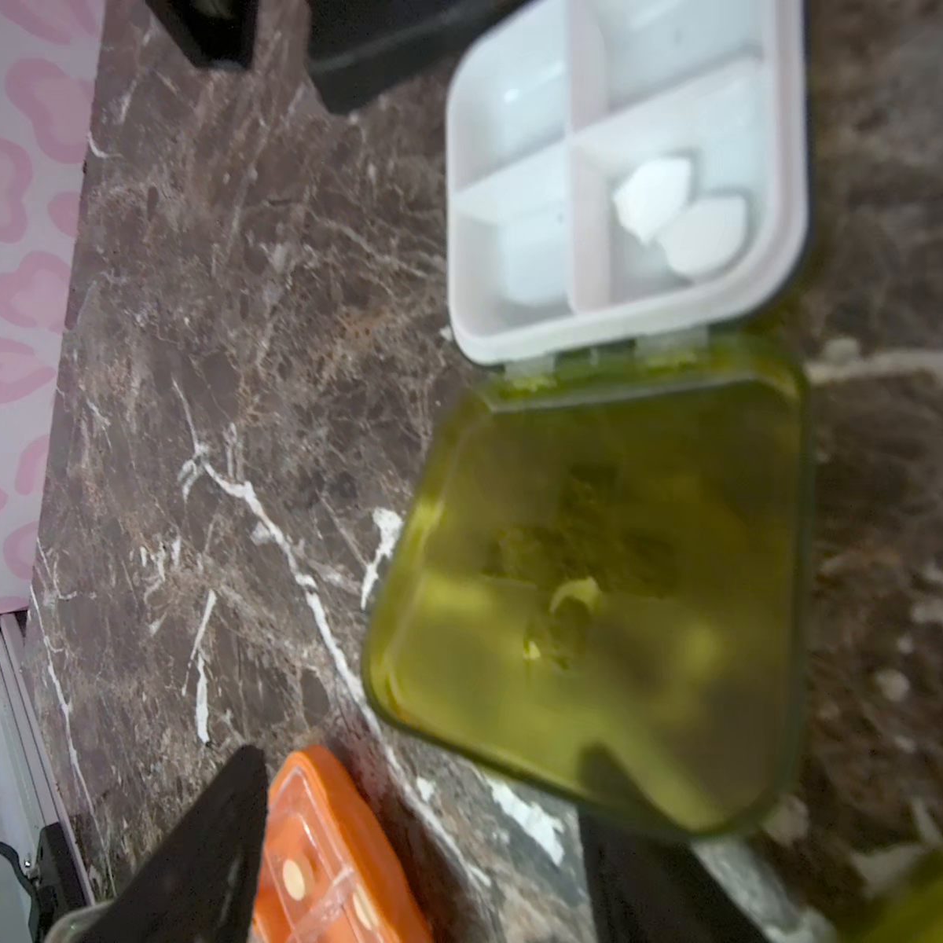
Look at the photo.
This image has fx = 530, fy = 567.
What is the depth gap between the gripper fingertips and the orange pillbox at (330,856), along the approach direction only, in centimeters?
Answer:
I'd say 2.7 cm.
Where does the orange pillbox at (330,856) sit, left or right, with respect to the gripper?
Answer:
left
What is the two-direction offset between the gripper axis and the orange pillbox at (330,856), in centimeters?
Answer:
Move the gripper 2.5 cm to the left and 7.2 cm down.
